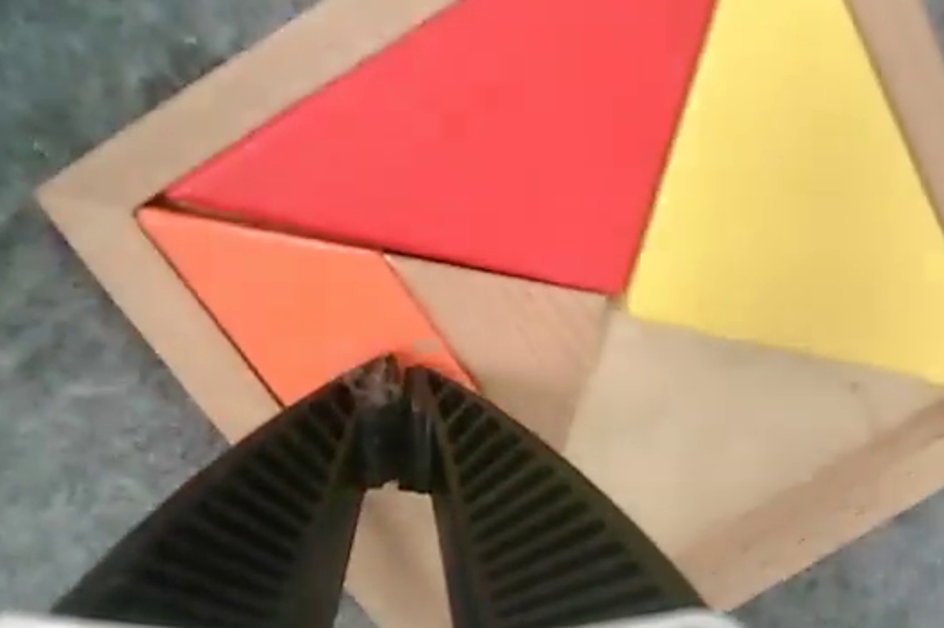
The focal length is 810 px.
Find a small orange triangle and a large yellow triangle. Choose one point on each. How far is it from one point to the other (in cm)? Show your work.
Small orange triangle: pixel (289, 298), depth: about 11.9 cm
Large yellow triangle: pixel (780, 182), depth: about 12.2 cm
Offset across the image: about 7.5 cm
Depth offset = 12.2 - 11.9 = 0.3 cm
Straight-line distance = sqrt(offset across the image^2 + depth offset^2) = sqrt(7.5^2 + 0.3^2) = 7.5 cm
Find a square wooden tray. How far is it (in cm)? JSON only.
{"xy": [120, 209], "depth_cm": 11.5}
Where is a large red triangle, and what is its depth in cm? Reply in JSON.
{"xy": [495, 129], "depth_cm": 11.4}
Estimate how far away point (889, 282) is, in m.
0.128
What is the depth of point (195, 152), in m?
0.113
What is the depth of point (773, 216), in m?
0.123
